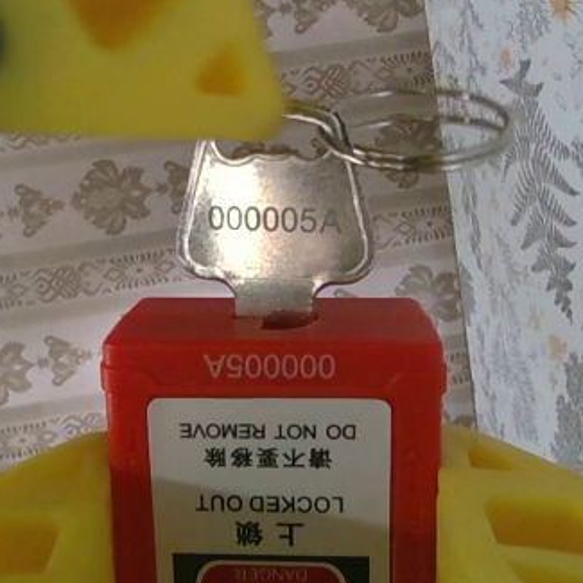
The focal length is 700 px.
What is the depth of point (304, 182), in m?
0.086
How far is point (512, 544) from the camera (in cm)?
7.2
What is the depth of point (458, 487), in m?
0.074
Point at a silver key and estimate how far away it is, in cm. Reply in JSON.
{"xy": [278, 232], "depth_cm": 8.7}
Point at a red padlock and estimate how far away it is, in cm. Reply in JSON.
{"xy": [271, 472], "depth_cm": 7.7}
